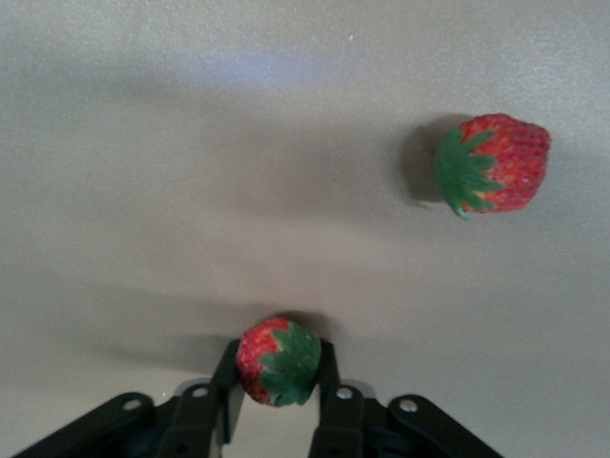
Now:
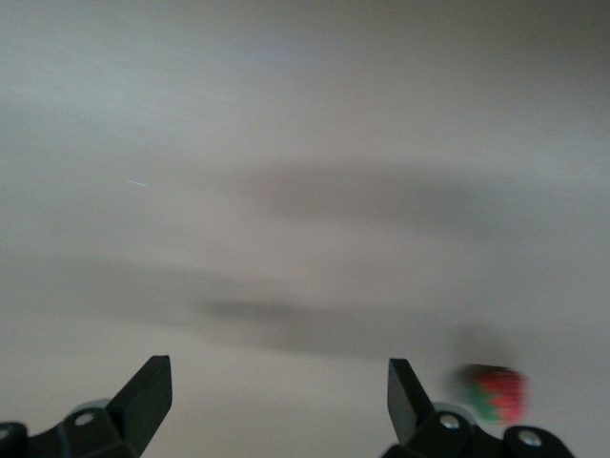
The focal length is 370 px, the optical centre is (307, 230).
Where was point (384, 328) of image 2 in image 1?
[274, 19]
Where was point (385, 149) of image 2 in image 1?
out of view
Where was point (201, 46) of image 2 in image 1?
out of view
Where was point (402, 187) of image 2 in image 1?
out of view
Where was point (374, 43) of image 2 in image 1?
out of view
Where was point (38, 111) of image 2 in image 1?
out of view
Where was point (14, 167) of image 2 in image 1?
out of view
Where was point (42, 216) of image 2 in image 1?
out of view
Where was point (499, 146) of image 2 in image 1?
out of view
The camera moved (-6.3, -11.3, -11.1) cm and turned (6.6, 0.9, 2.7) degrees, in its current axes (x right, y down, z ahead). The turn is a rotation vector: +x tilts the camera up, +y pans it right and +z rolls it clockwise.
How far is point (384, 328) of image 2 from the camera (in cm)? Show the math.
Match in image 1: (274, 19)
Lens distortion: small
Without the rotation = (274, 19) rotated by (-6.6, -0.9, -2.7) degrees = (262, 74)
Shift in y = 74 - 328 = -254 px
Pixels from centre = 74 - 230 = -156 px
Depth = (focal length × move down - pixels from centre × move ahead) / shift = (370 × (-11.3) - (-156) × (-11.1)) / (-254) = (-4181 - 1731.6) / (-254) = -5912.6 / (-254) = 23.3 cm
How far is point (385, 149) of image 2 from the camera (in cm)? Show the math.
Match in image 1: out of view, so can't triangulate
Depth ≈ 20.6 cm
